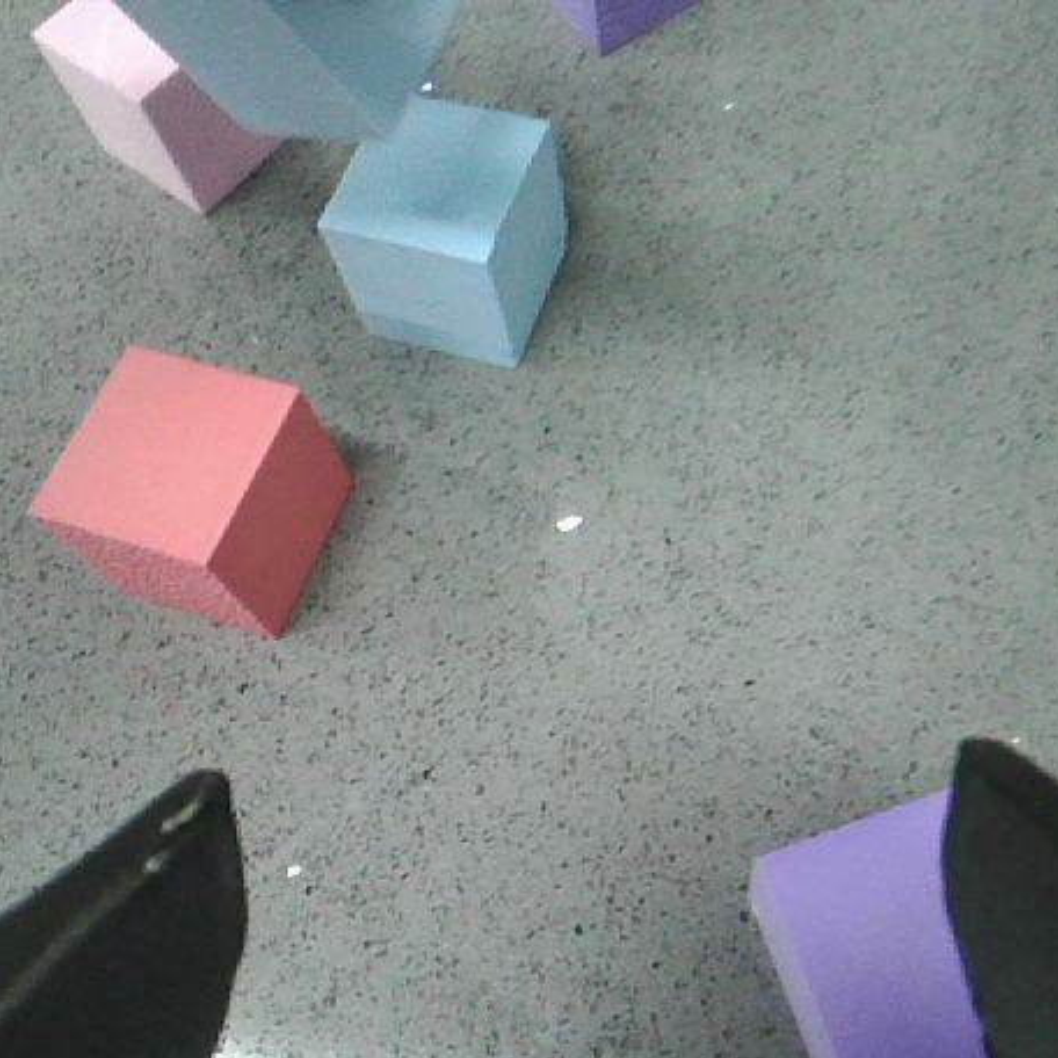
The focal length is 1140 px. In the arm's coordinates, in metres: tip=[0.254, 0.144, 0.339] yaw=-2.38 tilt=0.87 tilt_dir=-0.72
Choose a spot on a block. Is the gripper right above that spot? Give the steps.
Block: pixel (200, 486)
Going straight down, the gripper lands at: (703, 1047)
Error right in the image ≈ -0.134 m
Error up in the image ≈ 0.147 m
Image right, in the arm's axes = (cos(yaw), sin(yaw)) = (cos(-2.38), sin(-2.38)) = (-0.724, -0.690)
Image up, in the arm's axes = (-sin(yaw), cos(yaw)) = (0.690, -0.724)
Move = error right × image right + error up × image up = -0.134 × (-0.724, -0.690) + 0.147 × (0.690, -0.724) = (0.198, -0.014) m
New position = tip + move = (0.254, 0.144) + (0.198, -0.014) = (0.452, 0.130) m
Length of the move = √(0.198² + (-0.014)²) = 0.198 m
Lined up (within 0.02 m)? 0.198 ≥ 0.02, so no
